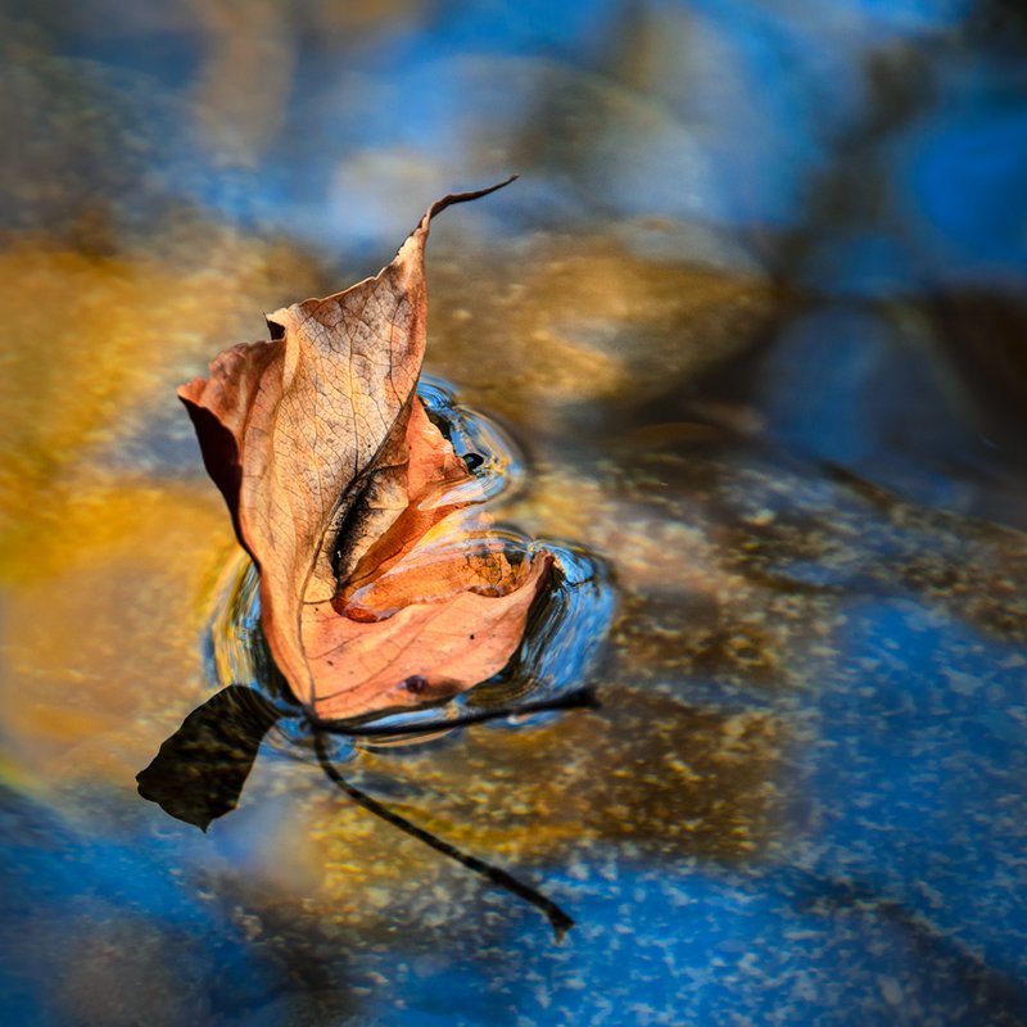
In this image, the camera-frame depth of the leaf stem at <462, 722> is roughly 0.33 meters.
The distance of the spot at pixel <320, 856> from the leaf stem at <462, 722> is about 0.03 meters.
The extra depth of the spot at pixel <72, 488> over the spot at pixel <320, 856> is 0.05 meters.
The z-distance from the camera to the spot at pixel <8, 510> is 0.36 meters.
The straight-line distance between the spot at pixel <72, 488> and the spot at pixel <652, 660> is 0.11 meters.
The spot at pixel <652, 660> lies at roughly 0.34 meters from the camera.
